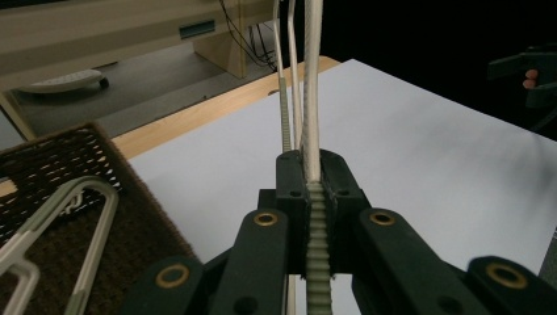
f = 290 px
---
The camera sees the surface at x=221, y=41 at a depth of 1838 millimeters.
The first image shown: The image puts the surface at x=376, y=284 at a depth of 66 millimeters.
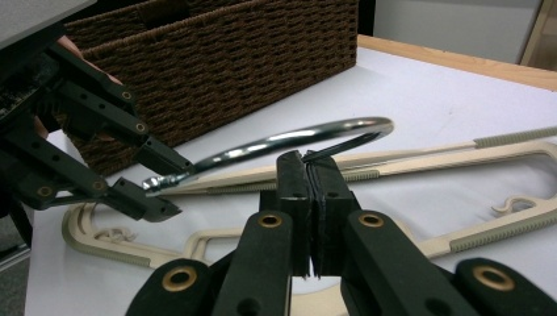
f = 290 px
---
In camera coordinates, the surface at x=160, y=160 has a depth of 180 millimeters.
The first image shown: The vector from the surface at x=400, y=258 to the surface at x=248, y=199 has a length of 345 millimeters.
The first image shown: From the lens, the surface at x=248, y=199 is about 395 millimeters away.
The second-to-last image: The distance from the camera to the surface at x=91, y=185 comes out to 339 millimeters.
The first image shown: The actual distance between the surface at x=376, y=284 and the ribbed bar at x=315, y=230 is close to 22 millimeters.
